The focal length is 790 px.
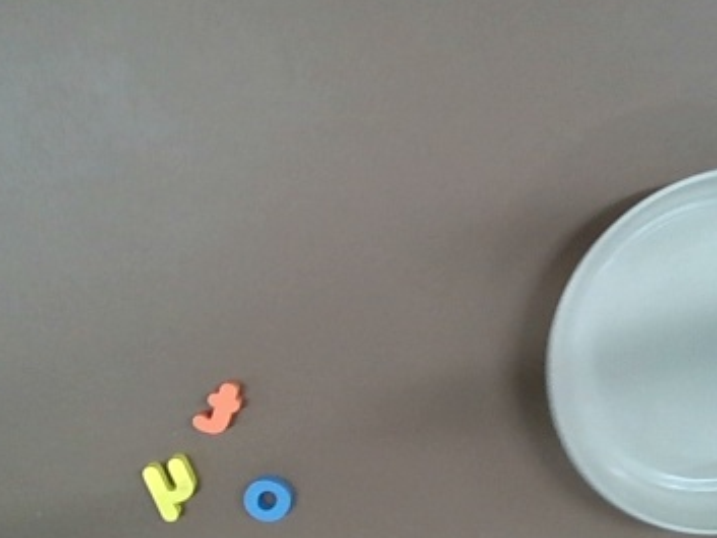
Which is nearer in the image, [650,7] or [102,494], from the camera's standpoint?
[650,7]

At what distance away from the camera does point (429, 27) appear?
0.390 metres

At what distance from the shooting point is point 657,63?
1.269ft

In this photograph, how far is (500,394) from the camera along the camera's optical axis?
41.8 cm

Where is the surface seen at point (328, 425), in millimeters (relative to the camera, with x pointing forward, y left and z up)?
(425, 16, -85)

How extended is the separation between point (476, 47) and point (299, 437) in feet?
0.729

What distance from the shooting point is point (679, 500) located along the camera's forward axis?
41.0 centimetres

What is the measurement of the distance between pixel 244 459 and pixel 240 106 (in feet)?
0.611

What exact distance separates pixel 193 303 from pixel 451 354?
137 mm

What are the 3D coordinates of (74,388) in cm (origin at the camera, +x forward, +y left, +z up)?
(42.8, 15.0, -6.4)

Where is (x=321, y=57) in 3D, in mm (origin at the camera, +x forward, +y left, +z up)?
(395, 17, 102)

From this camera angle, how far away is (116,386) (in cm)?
42.7

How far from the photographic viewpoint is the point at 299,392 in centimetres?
42.3

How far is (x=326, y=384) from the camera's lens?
0.421 metres

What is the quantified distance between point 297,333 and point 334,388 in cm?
3.6

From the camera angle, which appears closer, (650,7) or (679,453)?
(650,7)

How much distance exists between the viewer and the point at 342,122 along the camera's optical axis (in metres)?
0.399

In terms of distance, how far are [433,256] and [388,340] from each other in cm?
5.0

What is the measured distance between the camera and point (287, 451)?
428 millimetres

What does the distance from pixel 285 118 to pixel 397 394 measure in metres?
0.154

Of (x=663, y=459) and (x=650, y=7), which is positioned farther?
(x=663, y=459)
